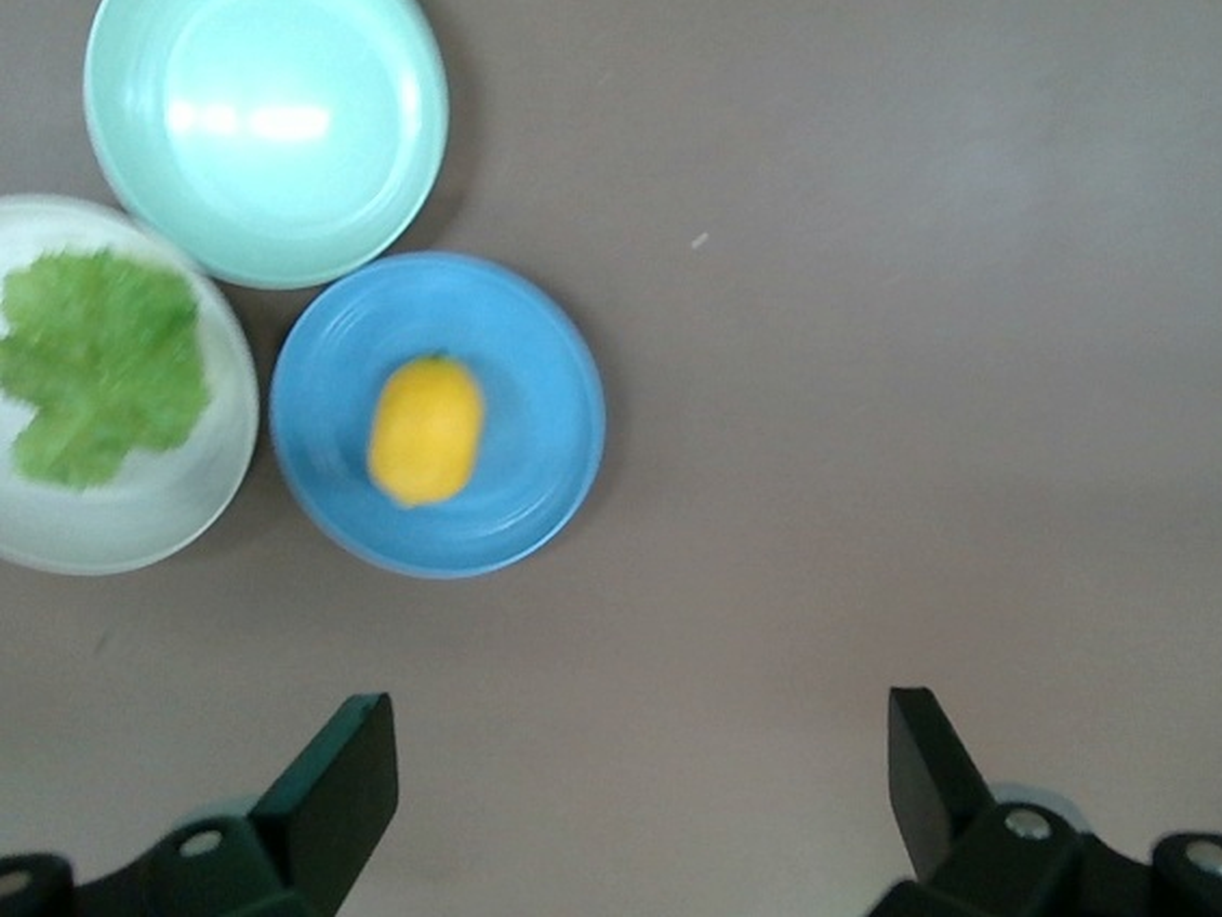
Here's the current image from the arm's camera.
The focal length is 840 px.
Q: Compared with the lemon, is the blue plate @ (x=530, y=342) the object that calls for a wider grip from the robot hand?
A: yes
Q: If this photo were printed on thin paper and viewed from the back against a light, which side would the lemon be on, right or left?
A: right
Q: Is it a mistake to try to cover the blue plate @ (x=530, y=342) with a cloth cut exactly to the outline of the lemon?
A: yes
